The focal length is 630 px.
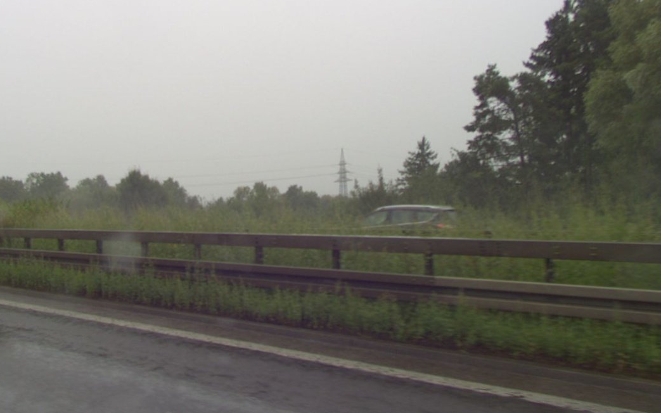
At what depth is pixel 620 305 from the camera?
20.7 feet

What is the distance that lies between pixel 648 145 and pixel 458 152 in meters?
16.4

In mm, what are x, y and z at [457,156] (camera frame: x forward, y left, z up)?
(49243, -9307, 3643)

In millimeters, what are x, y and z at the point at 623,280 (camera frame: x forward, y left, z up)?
(6844, -2894, -729)

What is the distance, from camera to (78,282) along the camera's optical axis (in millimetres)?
10670

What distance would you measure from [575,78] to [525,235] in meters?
45.7

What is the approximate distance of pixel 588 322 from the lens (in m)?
6.47

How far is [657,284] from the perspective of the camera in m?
6.65

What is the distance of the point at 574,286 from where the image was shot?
6.47 metres

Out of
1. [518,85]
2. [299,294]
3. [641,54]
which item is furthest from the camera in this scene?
[518,85]

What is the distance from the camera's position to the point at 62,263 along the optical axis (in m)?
11.3

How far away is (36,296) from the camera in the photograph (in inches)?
432

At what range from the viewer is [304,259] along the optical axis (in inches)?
384

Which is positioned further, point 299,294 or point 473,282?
point 299,294

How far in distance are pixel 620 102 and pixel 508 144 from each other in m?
9.90

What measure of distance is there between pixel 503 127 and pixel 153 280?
38168mm

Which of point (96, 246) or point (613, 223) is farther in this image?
point (96, 246)

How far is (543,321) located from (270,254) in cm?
391

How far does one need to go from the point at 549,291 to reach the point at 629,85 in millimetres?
30907

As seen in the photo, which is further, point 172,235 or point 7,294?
point 7,294

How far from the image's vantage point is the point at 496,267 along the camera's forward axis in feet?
24.9

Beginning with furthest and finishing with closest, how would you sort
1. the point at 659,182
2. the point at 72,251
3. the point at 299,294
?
1. the point at 659,182
2. the point at 72,251
3. the point at 299,294

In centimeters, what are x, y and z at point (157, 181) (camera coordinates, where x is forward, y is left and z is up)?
(4758, 1341, 186)
